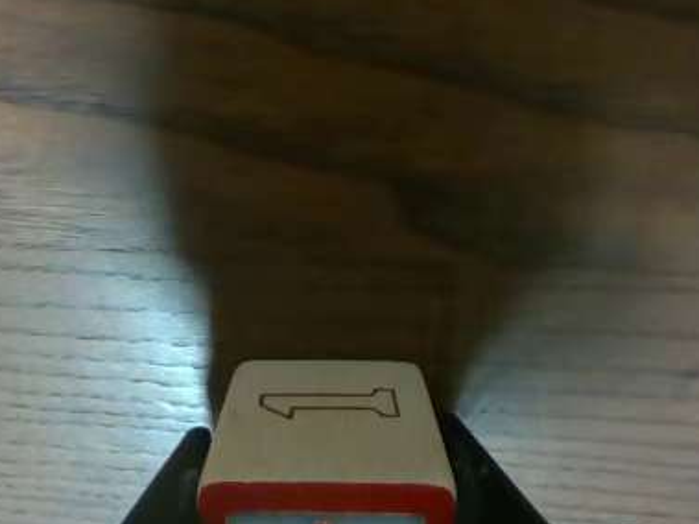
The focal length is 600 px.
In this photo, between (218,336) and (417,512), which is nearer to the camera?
(417,512)

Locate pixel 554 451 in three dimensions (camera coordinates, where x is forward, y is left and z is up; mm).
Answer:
(103, -34, -32)

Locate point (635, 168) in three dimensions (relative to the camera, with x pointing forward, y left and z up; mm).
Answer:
(81, -37, 12)

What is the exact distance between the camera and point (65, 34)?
72 mm

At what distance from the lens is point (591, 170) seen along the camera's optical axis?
0.081 m

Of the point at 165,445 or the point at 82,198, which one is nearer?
the point at 82,198

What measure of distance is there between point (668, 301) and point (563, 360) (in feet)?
0.056

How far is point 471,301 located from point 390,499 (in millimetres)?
32

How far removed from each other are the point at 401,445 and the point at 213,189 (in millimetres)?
42

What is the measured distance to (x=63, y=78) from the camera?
0.074m

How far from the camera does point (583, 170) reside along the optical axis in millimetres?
81

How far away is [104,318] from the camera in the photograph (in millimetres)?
91

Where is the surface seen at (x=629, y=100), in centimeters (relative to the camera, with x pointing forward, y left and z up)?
(7.7, -3.5, 2.0)

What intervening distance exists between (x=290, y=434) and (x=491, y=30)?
0.056m

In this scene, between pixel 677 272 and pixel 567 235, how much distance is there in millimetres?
17

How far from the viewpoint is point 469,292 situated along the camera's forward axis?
0.089 m

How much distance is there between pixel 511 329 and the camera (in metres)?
0.092

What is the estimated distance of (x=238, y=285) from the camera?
3.48 inches

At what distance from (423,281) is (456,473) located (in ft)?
0.088

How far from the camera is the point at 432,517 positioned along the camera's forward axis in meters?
0.071
